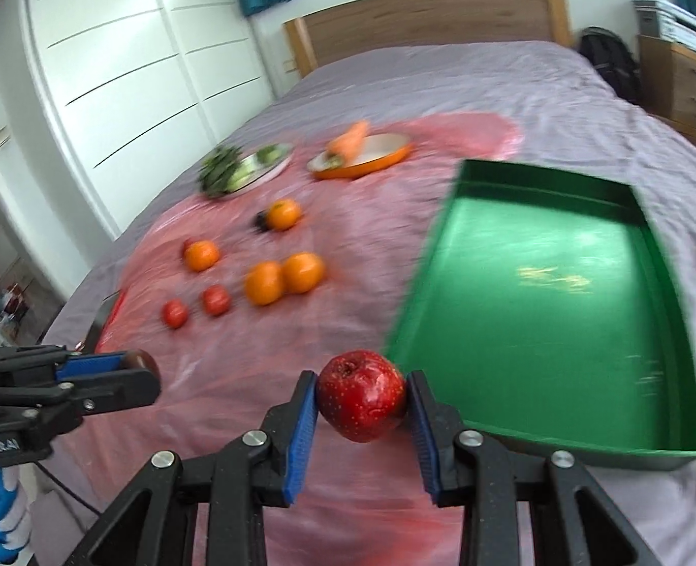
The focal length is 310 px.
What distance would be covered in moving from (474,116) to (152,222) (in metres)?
0.666

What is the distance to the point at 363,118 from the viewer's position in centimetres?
67.0

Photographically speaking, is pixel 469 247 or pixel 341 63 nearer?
pixel 469 247

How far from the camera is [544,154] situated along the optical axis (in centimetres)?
37.0

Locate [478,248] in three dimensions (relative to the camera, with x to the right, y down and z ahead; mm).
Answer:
(117, -32, 263)

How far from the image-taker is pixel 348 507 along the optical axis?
0.457 feet

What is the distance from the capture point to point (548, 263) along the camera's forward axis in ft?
0.754

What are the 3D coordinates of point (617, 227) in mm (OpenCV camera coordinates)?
(280, -63, 234)

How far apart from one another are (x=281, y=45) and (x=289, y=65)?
0.158 m

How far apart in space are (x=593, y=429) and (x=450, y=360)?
110 millimetres

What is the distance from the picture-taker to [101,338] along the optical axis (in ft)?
1.176

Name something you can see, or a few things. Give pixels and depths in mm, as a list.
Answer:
- green tray (548, 313): 198 mm
- red apple (362, 403): 95 mm

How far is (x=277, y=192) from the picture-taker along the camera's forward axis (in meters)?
0.459

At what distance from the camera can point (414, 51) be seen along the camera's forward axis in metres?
1.092

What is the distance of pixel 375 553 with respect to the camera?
0.373ft

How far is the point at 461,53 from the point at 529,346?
131.4cm

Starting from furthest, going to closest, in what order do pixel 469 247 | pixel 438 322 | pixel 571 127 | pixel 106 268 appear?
1. pixel 106 268
2. pixel 571 127
3. pixel 469 247
4. pixel 438 322

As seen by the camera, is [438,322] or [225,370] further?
[225,370]
